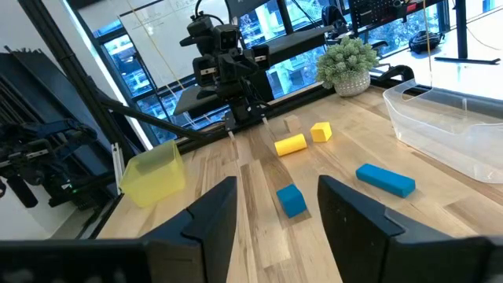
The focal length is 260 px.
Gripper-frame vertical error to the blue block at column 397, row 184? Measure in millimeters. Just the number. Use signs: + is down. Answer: 108
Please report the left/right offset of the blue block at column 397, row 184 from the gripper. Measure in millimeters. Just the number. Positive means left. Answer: -167
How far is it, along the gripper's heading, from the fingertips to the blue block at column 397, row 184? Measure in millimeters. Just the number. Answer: 187
